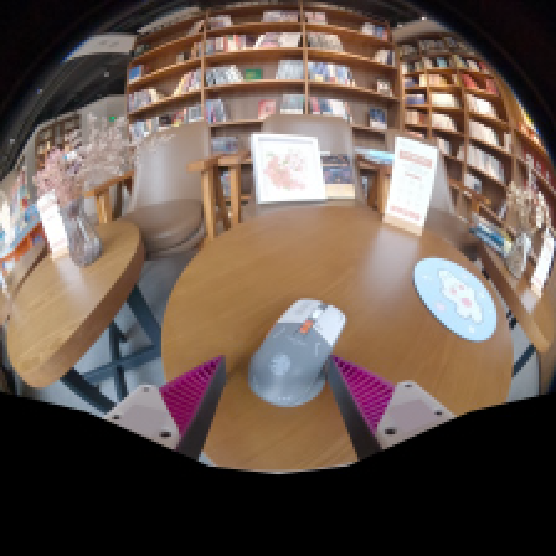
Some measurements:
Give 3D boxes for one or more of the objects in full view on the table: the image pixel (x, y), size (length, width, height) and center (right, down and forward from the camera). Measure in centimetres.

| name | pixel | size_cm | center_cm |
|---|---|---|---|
| gray computer mouse | [286, 368] | [11.1, 6.5, 3.7] | [2.1, 6.8, 19.7] |

